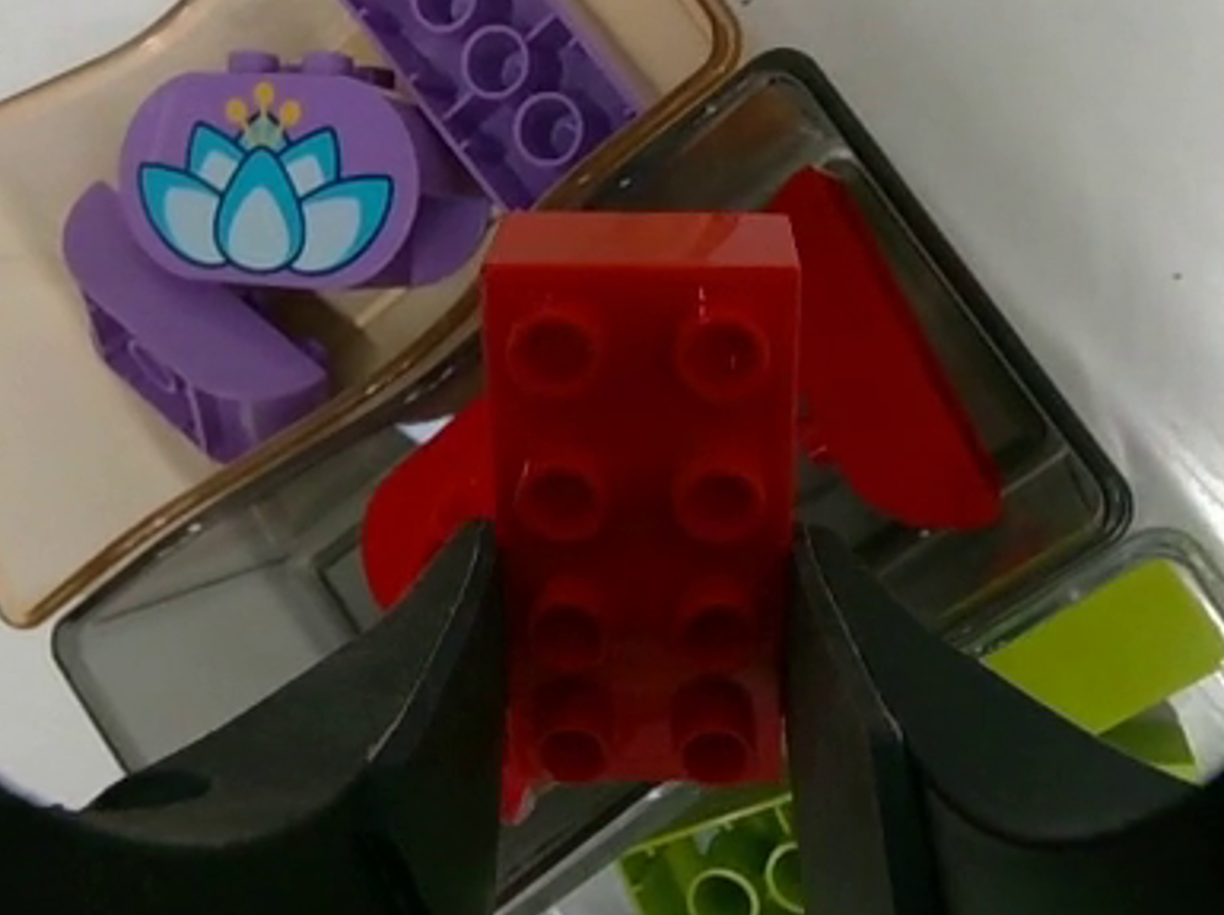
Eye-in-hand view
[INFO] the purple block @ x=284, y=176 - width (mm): 42
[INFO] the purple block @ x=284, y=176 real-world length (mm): 66
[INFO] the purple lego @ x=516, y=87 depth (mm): 224
